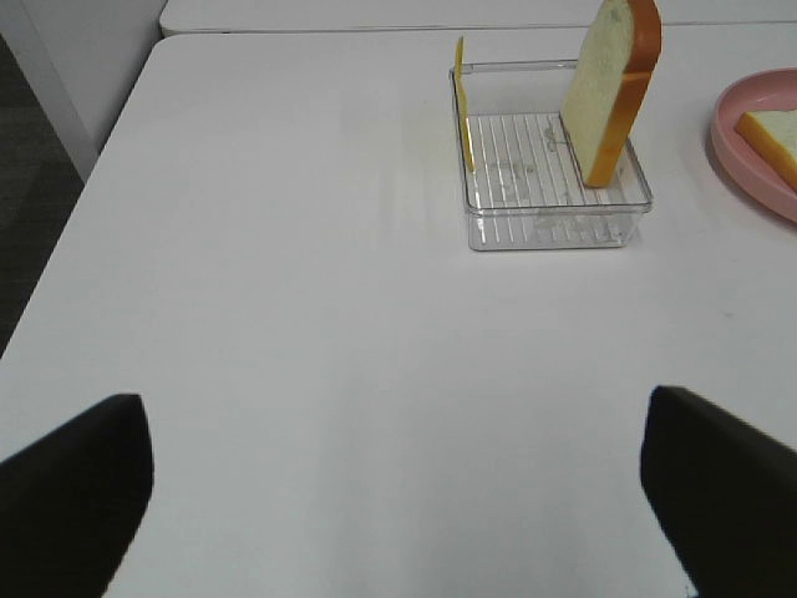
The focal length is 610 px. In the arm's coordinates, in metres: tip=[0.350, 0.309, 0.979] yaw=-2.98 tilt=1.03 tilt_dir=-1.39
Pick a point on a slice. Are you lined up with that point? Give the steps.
Slice: pixel (620, 49)
Where the gripper would land, going straight down: below the picture
Gap right in the picture ≈ 0.162 m
Gap up in the picture ≈ 0.355 m
Picture right, in the arm's axes = (cos(yaw), sin(yaw)) = (cos(-2.98), sin(-2.98)) = (-0.987, -0.161)
Picture up, in the arm's axes = (-sin(yaw), cos(yaw)) = (0.161, -0.987)
Move = gap right * picture right + gap up * picture up = 0.162 * (-0.987, -0.161) + 0.355 * (0.161, -0.987) = (-0.103, -0.376) m
Goal = tip + move = (0.350, 0.309) + (-0.103, -0.376) = (0.247, -0.067) m
Length of the move = sqrt((-0.103)^2 + (-0.376)^2) = 0.390 m
Lined up (within 0.02 m)? 0.390 >= 0.02, so no
